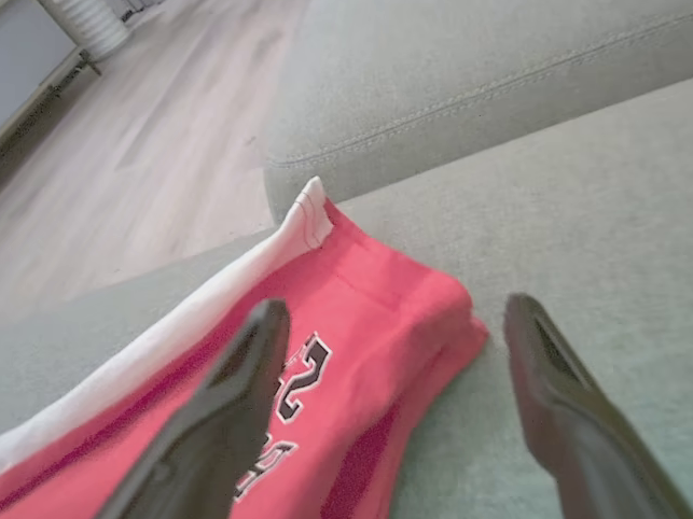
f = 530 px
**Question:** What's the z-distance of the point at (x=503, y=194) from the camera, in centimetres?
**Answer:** Close to 24.1 centimetres.

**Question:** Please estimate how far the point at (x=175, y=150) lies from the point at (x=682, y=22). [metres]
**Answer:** approx 1.447 metres

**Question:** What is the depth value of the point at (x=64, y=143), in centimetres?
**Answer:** About 223.2 centimetres.

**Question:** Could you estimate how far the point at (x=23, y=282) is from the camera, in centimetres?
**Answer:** 147.2 centimetres from the camera.

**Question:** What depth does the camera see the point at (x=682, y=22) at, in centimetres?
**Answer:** I'd estimate 32.9 centimetres.

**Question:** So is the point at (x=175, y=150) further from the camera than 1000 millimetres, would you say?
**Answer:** Yes

